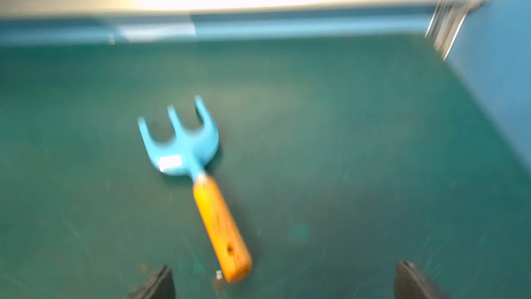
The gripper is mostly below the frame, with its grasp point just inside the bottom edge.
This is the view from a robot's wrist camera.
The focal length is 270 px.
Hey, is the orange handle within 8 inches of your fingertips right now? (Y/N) Y
